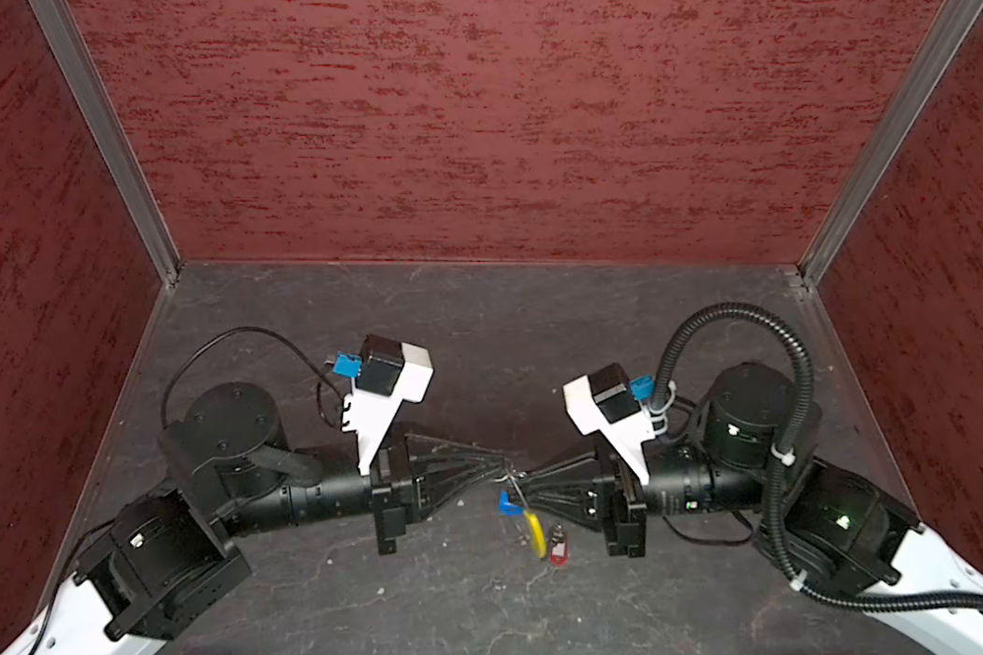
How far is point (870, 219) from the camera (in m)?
1.12
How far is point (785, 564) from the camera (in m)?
0.47
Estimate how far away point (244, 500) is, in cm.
43.9
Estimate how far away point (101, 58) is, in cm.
96.6
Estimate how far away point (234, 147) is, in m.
1.07
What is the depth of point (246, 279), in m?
1.22
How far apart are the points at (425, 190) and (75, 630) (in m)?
0.85
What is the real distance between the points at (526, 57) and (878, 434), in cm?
81.0
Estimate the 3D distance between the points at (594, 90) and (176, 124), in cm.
64.2
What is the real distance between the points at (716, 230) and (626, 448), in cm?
83.1
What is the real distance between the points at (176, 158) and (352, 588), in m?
0.73
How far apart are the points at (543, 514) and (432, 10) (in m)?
0.70
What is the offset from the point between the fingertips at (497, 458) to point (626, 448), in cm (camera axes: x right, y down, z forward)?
9.4, -1.2, -2.3
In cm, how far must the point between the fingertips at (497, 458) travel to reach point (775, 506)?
20.4
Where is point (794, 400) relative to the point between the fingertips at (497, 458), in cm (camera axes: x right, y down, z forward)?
20.1, -5.0, -5.6
